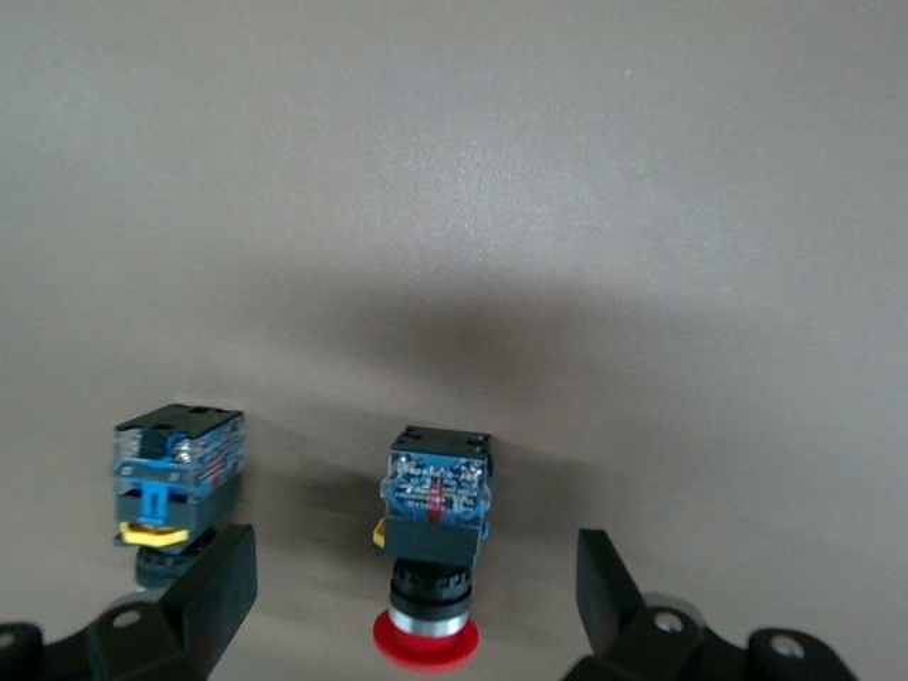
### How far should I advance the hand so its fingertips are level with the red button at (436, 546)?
19 mm

